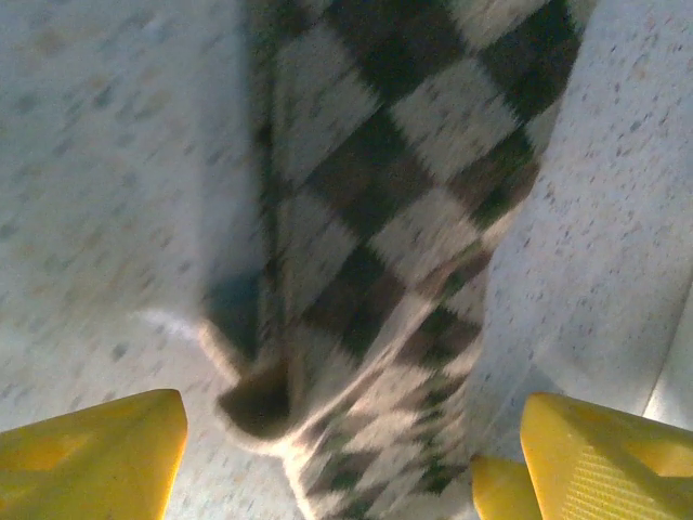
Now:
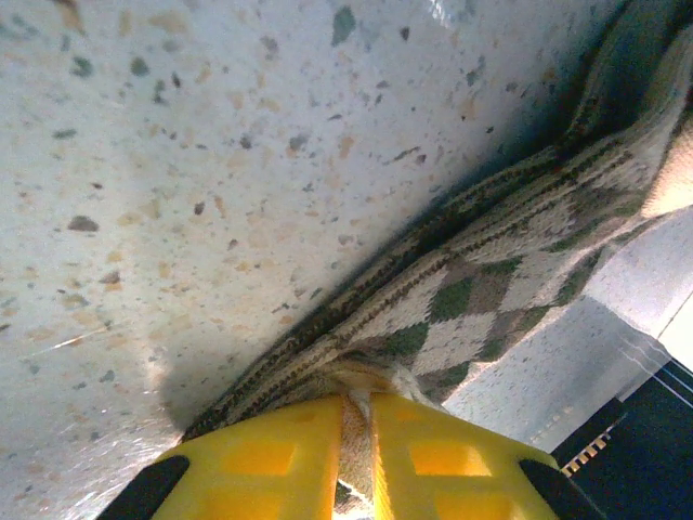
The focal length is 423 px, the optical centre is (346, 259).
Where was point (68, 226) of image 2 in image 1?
out of view
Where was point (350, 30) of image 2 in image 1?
[123, 353]
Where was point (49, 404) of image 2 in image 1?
out of view
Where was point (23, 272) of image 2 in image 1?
out of view
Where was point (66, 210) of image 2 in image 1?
out of view
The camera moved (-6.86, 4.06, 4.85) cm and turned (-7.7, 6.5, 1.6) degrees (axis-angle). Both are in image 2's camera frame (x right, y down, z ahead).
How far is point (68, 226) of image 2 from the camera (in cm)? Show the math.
Same point in image 1: out of view, so can't triangulate
Depth by eye ≈ 4.9 cm
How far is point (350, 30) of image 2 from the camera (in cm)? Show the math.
Same point in image 1: (123, 353)
Lens distortion: small
With the camera's turn undone = (123, 353) rotated by (7.7, -6.5, -1.6) degrees = (66, 306)
Shift in x = 66 − 350 = -284 px
Pixels from centre = 66 − 346 = -280 px
Depth = (focal length × move right − pixels from centre × move ahead) / shift = (423 × (-6.86) − (-280) × 4.85) / (-284) = (-2901.78 − (-1358)) / (-284) = -1543.78 / (-284) = 5.4 cm
